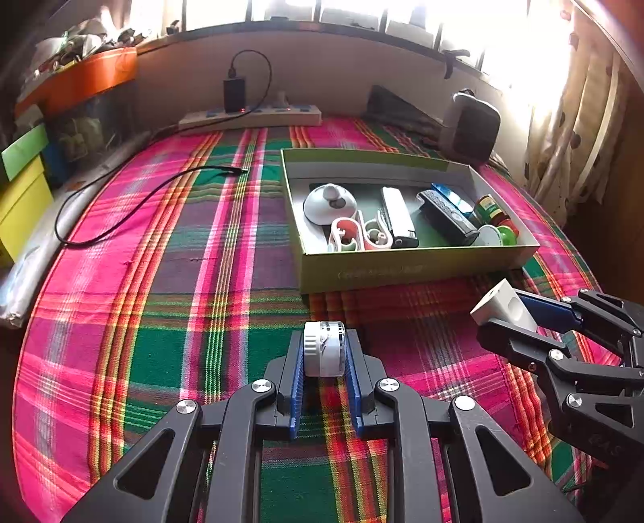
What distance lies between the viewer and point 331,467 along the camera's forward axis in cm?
9.4

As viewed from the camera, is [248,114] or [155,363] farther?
[248,114]

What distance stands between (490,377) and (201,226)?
9.86 inches

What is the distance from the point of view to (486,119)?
0.307 metres

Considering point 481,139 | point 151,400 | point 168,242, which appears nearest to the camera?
point 151,400

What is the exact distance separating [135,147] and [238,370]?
47.1 centimetres

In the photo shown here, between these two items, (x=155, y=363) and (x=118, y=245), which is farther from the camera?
(x=118, y=245)

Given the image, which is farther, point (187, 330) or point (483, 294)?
point (483, 294)

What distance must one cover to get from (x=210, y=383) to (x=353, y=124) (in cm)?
48.4

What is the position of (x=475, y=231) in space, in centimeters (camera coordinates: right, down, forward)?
(13.9, -3.8, 19.1)

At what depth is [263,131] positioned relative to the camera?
1.174ft

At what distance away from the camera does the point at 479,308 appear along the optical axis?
11.5 cm

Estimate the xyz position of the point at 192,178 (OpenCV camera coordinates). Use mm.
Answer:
(-144, -107, 238)

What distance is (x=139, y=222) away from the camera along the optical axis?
188 millimetres

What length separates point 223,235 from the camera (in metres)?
0.186

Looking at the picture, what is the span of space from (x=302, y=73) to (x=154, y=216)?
424 millimetres

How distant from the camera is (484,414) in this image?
0.057m

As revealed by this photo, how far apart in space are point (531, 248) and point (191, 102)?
0.626 metres

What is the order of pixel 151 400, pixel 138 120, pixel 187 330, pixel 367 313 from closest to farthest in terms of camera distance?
pixel 151 400
pixel 187 330
pixel 367 313
pixel 138 120

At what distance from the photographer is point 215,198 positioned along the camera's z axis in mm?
218

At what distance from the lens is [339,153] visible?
0.766ft

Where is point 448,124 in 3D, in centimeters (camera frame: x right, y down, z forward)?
(22.4, -26.3, 33.9)

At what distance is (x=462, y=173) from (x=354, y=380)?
0.310 metres
